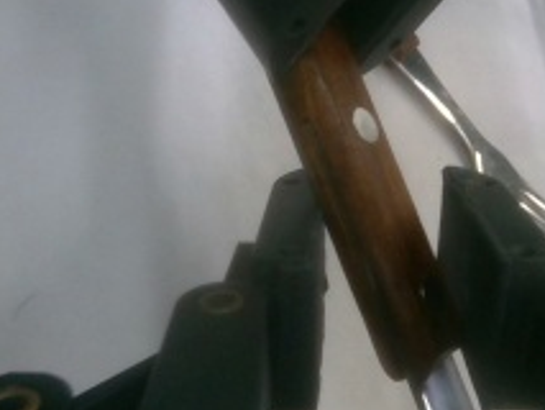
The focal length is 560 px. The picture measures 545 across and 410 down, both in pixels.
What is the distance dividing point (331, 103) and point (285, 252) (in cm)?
2.6

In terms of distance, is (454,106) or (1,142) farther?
(454,106)

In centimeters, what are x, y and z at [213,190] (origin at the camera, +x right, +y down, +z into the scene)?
(-1.4, -0.4, 14.3)

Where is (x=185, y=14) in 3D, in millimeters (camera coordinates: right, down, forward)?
(-23, -52, 153)

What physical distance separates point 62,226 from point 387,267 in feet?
0.25

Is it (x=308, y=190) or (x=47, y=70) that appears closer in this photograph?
(x=308, y=190)

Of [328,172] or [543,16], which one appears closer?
[328,172]

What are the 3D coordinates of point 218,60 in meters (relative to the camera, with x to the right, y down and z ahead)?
(-0.014, -0.040, 0.154)

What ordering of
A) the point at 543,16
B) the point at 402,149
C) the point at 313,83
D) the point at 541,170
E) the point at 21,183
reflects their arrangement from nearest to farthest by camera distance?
the point at 313,83, the point at 21,183, the point at 402,149, the point at 541,170, the point at 543,16

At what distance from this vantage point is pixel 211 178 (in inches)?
5.67

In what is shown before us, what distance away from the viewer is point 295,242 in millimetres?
71

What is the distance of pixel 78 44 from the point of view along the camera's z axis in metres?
0.14

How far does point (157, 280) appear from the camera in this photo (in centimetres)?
13.2

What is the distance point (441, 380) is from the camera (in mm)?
71

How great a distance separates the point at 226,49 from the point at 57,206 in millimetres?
62

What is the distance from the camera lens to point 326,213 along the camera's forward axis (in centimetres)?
7.5

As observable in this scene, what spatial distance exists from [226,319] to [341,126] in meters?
0.04

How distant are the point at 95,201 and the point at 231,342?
3.27 inches

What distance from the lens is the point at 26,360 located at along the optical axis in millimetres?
117

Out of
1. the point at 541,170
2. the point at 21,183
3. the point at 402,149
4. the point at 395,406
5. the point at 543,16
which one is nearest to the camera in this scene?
the point at 21,183

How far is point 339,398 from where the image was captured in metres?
0.14

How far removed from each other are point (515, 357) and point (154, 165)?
9.5cm

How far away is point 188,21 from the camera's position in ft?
0.50
